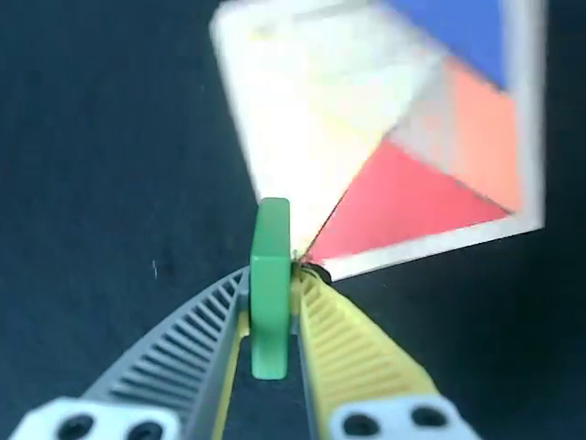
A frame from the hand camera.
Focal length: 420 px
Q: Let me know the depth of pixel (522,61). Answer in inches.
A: 6.6 in.
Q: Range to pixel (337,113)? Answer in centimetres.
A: 17.4 cm.
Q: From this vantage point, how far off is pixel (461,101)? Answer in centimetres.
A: 17.3 cm.
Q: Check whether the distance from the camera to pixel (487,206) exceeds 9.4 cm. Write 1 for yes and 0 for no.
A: 1
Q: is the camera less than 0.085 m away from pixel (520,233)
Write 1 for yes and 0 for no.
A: 0
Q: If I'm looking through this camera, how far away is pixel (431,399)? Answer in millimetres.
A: 76 mm.
